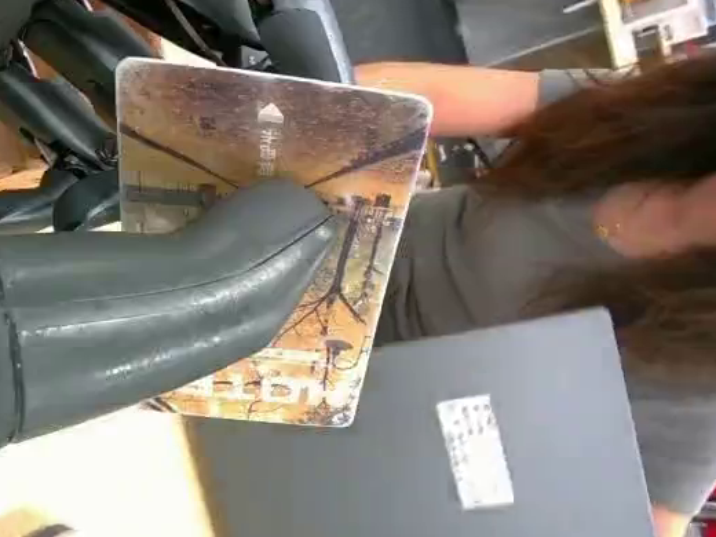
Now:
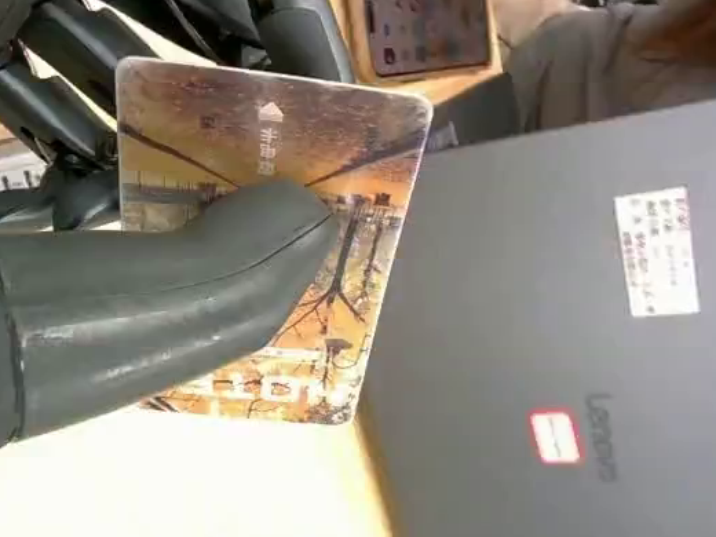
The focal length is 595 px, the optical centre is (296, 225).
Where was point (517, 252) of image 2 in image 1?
[367, 453]
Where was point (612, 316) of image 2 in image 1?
[448, 507]
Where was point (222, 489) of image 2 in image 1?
out of view
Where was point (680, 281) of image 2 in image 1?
[496, 474]
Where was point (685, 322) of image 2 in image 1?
[505, 510]
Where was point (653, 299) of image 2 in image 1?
[478, 490]
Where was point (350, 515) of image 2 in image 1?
out of view
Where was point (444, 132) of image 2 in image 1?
hidden
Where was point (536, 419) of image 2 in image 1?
out of view
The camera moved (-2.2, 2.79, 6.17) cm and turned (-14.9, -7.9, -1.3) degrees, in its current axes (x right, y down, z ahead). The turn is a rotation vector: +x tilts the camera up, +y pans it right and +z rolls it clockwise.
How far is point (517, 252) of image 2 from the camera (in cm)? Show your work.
In image 1: (367, 453)
Lens distortion: small
With the camera's turn undone = (367, 453) rotated by (14.9, 7.9, 1.3) degrees = (442, 294)
Parallax in x = 442 - 517 = -75 px
Pixels from centre = 442 - 296 = 146 px
Depth = (focal length × move right - pixels from centre × move ahead) / parallax = (595 × (-2.2) - 146 × 6.17) / (-75) = (-1309 - 900.82) / (-75) = -2209.82 / (-75) = 29.5 cm
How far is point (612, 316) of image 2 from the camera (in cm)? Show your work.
In image 1: (448, 507)
Lens distortion: small
With the camera's turn undone = (448, 507) rotated by (14.9, 7.9, 1.3) degrees = (518, 346)
Parallax in x = 518 - 612 = -94 px
Pixels from centre = 518 - 296 = 222 px
Depth = (focal length × move right - pixels from centre × move ahead) / parallax = (595 × (-2.2) - 222 × 6.17) / (-94) = (-1309 - 1369.74) / (-94) = -2678.74 / (-94) = 28.5 cm
